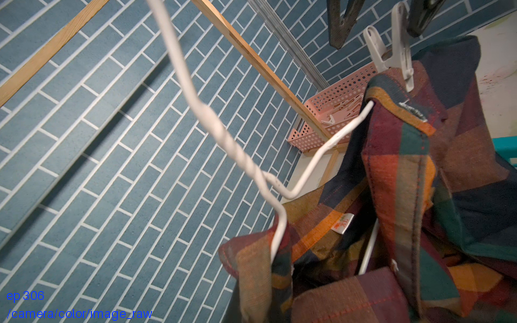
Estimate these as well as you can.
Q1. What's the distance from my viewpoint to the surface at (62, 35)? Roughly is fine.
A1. 0.28m

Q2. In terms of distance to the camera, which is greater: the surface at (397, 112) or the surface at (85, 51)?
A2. The surface at (85, 51)

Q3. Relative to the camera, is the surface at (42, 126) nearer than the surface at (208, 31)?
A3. Yes

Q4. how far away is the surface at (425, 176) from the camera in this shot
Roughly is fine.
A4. 0.10m

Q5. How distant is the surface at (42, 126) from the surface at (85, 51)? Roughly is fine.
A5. 0.18m

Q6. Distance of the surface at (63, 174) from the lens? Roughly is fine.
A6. 0.40m

